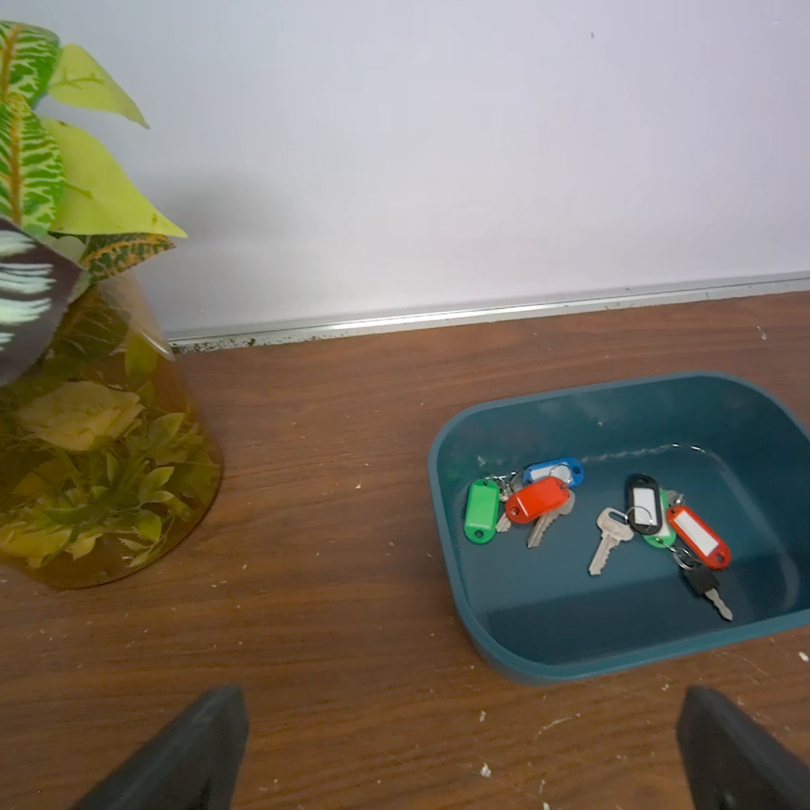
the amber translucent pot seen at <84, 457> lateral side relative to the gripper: left
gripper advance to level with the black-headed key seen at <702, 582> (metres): 0.163
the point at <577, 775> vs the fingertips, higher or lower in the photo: lower
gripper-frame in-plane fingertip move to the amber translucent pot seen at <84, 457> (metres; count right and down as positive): -0.196, +0.030
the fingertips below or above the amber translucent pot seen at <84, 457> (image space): below
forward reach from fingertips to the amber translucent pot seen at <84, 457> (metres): 0.150
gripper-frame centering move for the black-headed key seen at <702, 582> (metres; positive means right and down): +0.164, +0.126
